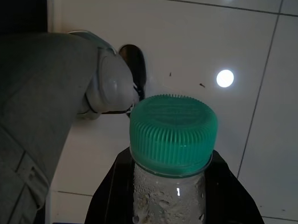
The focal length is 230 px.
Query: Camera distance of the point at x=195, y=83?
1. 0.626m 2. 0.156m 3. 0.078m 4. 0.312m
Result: 1. 0.626m
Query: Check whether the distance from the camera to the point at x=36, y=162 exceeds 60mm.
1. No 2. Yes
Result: 2. Yes
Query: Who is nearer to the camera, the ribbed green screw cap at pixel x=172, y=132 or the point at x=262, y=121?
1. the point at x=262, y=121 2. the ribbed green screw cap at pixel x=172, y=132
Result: 2. the ribbed green screw cap at pixel x=172, y=132
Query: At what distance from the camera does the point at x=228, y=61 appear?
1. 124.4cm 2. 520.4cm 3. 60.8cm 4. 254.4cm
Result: 3. 60.8cm
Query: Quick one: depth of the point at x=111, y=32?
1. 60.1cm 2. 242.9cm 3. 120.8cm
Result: 1. 60.1cm
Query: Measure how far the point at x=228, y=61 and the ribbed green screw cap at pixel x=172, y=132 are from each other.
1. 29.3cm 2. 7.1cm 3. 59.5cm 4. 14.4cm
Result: 3. 59.5cm
